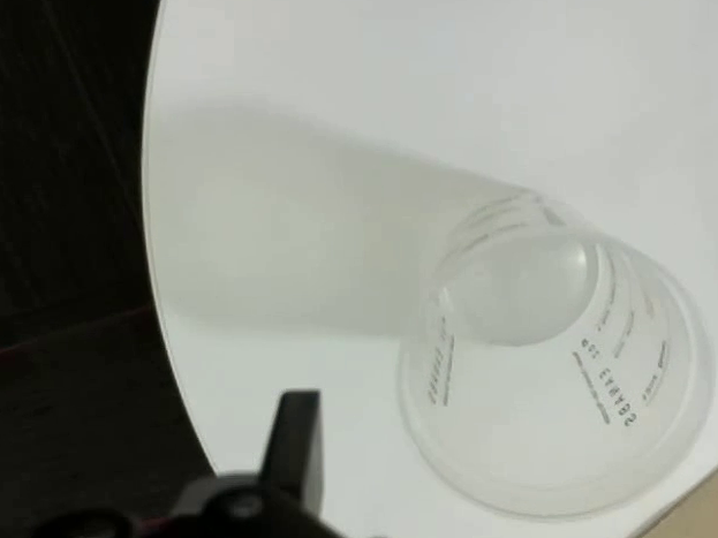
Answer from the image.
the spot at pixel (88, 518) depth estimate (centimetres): 10.7
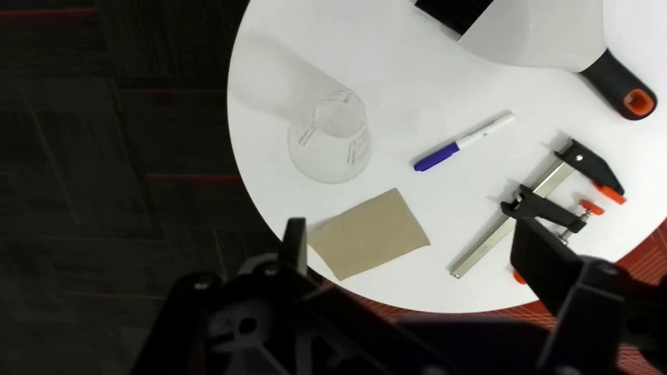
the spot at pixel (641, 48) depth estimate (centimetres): 42.4
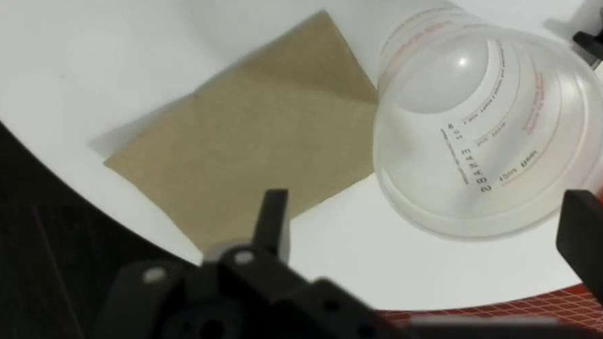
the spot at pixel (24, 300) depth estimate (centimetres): 127.2
